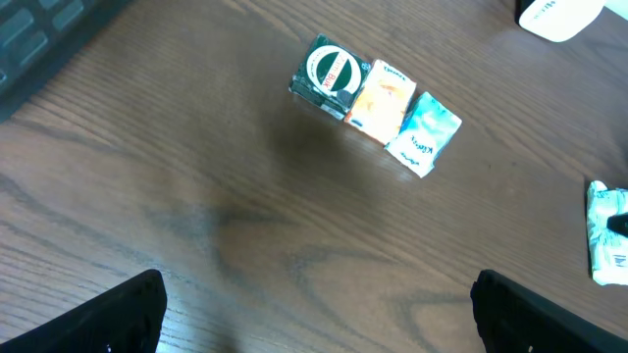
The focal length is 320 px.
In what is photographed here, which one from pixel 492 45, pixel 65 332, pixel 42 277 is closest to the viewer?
pixel 65 332

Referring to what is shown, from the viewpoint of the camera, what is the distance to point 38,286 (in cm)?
22.2

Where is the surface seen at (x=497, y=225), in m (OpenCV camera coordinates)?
(0.203, 0.053, 0.354)

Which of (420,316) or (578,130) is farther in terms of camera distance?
(578,130)

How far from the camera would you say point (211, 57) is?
0.302 m

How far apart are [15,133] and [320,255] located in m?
0.259

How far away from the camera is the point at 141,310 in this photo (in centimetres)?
8.6

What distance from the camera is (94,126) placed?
0.257 metres

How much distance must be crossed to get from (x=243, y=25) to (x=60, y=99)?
17.5 centimetres

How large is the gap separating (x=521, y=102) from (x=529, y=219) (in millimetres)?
155

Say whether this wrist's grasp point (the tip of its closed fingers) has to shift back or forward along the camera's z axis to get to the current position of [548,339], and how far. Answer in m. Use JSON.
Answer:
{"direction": "back", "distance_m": 0.032}

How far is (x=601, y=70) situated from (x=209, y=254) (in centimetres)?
61.4

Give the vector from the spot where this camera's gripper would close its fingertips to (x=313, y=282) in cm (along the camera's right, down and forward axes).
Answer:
(-0.1, 5.9, 18.4)

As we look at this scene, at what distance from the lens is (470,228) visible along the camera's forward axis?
343mm

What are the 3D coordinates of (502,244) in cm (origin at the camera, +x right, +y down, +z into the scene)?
(20.7, 7.5, 35.0)

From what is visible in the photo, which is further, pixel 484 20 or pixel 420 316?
pixel 484 20

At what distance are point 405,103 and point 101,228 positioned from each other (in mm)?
289

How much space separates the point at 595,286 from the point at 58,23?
587 mm

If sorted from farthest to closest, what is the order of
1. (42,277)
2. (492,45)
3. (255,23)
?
(492,45) > (255,23) > (42,277)

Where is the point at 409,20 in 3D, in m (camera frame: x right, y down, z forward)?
(0.115, -0.194, 0.390)

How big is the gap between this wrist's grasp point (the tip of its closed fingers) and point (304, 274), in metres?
0.191

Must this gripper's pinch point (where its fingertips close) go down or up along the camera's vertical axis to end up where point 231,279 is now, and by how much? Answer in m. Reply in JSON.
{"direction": "down", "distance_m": 0.050}

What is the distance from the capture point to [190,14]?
30.7 cm

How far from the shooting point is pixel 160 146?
10.59 inches

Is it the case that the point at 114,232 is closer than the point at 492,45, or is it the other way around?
the point at 114,232

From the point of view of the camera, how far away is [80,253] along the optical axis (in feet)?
0.767

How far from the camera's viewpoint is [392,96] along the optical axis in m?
0.316
